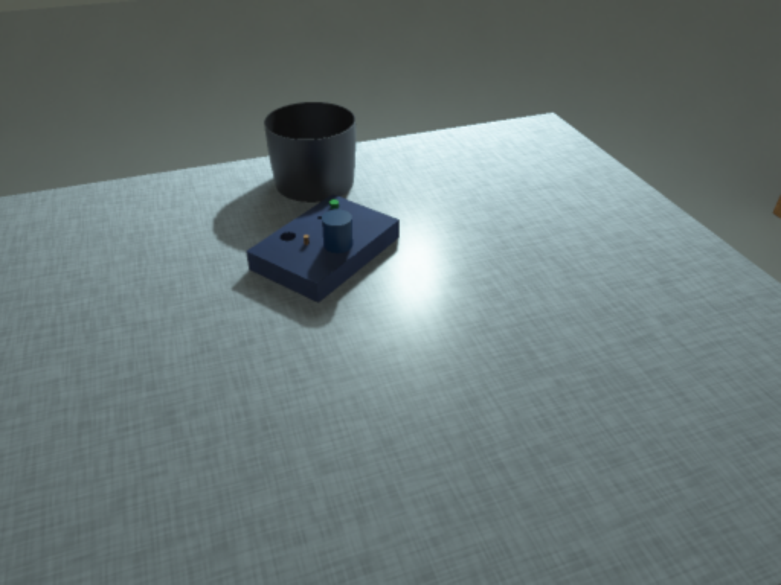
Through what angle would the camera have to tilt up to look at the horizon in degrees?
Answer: ~39°.
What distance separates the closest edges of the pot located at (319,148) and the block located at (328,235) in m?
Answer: ~0.032 meters.
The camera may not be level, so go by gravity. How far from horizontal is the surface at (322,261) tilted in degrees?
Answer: ~0°.
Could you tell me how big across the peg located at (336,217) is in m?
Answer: ~0.042 meters.
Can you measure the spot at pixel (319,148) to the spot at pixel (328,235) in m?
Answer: ~0.190 meters.
